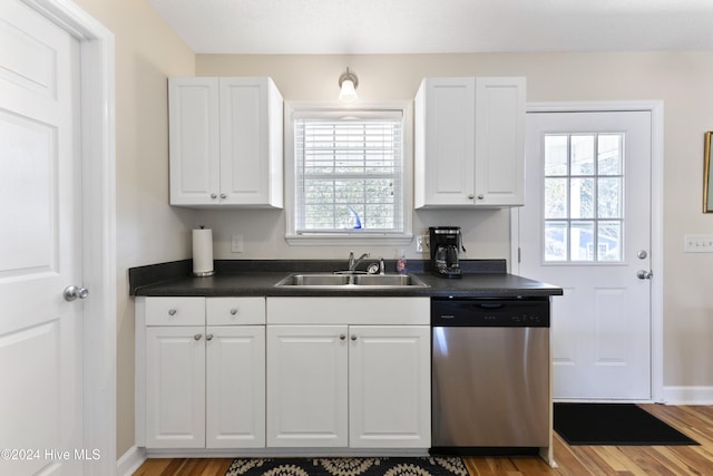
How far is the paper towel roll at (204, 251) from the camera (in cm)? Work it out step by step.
Opposite edges: (202, 227), (203, 276)
Real span ≈ 32.5 cm
Span in the image = sqrt((203 - 202)^2 + (276 - 227)^2) = 49 px
Focal length ≈ 340 px
Distance = focal length * real span / span in the image = 340 * 32.5 / 49 = 225.5 cm
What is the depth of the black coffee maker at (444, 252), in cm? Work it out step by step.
Opposite edges: (446, 226), (446, 277)
Real span ≈ 33.9 cm
Span in the image = 277 - 226 = 51 px
Distance = focal length * real span / span in the image = 340 * 33.9 / 51 = 226.0 cm
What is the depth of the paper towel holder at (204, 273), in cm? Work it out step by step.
Opposite edges: (193, 274), (214, 273)
Real span ≈ 14.1 cm
Span in the image = sqrt((214 - 193)^2 + (274 - 273)^2) = 21 px
Distance = focal length * real span / span in the image = 340 * 14.1 / 21 = 228.3 cm
